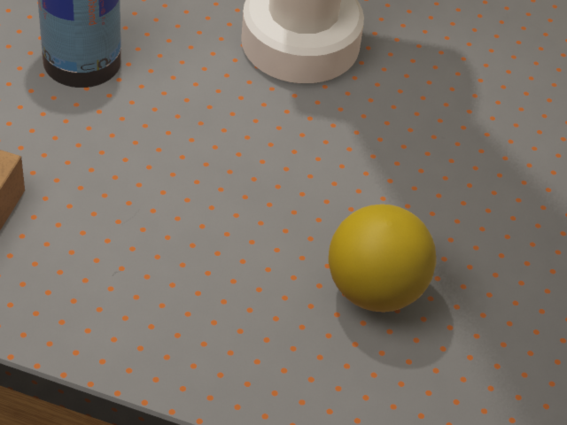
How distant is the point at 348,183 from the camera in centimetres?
92.9

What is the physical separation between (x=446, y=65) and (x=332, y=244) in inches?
9.24

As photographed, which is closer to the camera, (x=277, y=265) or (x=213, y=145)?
(x=277, y=265)

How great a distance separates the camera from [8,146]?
92.8 cm

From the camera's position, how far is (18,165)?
876mm

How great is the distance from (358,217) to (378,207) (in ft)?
0.047

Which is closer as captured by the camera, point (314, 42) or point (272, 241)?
point (272, 241)

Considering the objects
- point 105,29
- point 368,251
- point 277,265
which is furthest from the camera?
point 105,29

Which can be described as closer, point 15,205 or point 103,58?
point 15,205

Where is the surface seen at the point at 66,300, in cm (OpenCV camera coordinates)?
(-13.5, 5.5, 84.9)

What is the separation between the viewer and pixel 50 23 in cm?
93.1

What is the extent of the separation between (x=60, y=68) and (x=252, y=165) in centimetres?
15.3

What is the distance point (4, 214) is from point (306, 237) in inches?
7.69

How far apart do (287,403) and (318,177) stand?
0.598 ft

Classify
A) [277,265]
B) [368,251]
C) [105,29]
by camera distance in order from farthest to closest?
[105,29]
[277,265]
[368,251]

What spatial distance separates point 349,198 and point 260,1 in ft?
0.561

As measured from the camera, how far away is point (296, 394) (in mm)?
817

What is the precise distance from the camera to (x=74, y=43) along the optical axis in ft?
3.072

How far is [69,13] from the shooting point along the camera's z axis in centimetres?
91.6

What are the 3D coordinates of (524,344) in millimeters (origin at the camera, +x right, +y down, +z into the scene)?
(150, 83, 853)

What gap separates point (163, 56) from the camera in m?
0.996

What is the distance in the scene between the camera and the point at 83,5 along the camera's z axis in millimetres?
911

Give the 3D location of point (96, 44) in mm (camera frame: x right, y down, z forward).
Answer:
(-129, -116, 942)
